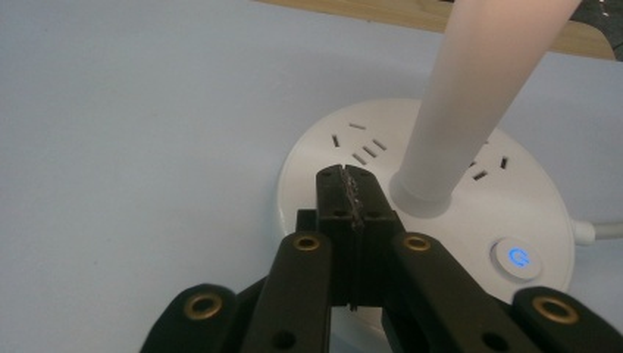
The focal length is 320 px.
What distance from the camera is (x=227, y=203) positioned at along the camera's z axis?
0.162m

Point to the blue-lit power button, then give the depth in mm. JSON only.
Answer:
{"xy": [519, 258], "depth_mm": 114}

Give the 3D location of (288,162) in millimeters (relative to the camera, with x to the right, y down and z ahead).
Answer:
(-10, -6, 141)

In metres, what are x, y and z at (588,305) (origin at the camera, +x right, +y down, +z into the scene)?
(0.121, 0.056, 0.139)

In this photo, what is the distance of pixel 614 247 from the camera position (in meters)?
0.154

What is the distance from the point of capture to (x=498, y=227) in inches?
4.82

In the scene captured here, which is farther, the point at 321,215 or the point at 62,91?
the point at 62,91

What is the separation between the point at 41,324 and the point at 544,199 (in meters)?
0.211

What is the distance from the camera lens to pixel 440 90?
85mm

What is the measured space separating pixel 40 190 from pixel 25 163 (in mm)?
23

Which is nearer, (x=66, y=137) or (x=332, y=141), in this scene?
(x=332, y=141)

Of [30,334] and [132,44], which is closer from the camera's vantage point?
[30,334]

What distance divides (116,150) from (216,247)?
0.289 ft

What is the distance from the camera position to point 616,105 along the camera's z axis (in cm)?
21.1

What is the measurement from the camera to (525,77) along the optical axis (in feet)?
0.247

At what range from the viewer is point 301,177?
13.6 centimetres

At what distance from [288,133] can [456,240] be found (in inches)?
4.34

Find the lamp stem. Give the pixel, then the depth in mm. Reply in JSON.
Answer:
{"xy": [476, 96], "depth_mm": 80}

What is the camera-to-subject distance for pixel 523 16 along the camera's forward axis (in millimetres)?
63
